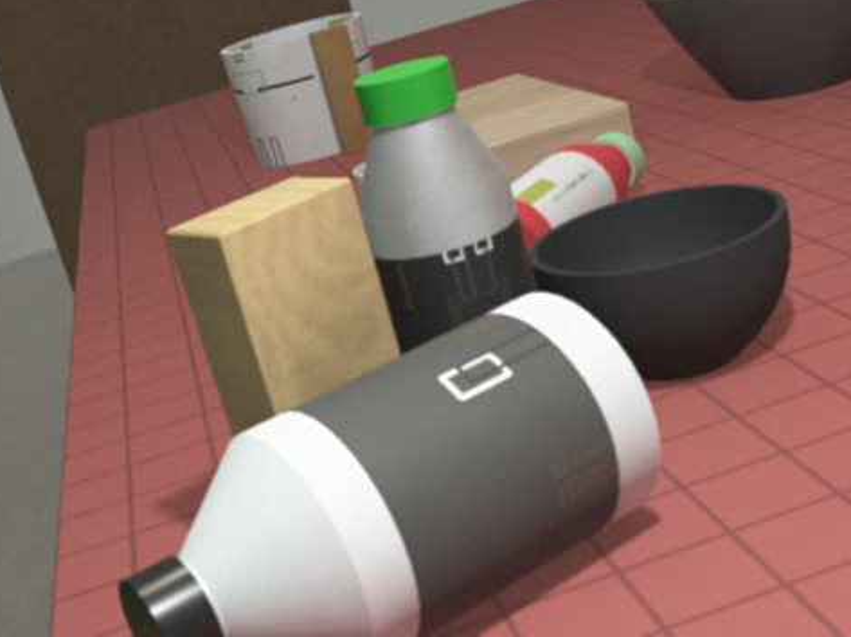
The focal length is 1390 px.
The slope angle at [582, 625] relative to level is 0 degrees.
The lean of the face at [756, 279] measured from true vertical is 11 degrees.
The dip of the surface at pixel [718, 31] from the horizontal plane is 62 degrees.
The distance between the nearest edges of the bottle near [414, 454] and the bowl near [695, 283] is 50 millimeters.
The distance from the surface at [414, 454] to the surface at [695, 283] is 145 millimeters.
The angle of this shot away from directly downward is 72 degrees.
